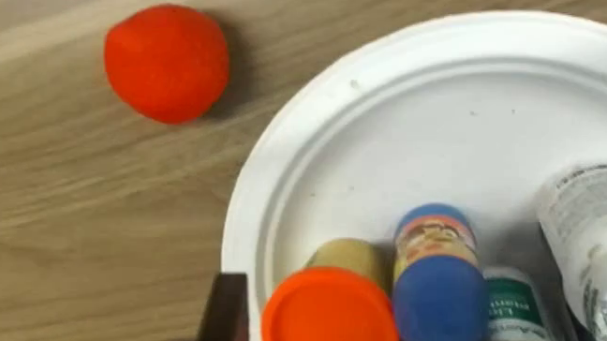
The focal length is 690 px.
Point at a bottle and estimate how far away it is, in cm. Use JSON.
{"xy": [440, 299], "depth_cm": 21.5}
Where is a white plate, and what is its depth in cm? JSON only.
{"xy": [491, 97], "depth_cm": 26.3}
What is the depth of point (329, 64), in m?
0.271
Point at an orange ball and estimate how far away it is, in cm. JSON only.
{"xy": [166, 60], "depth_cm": 23.6}
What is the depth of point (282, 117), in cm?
26.2
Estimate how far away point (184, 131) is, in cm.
29.0
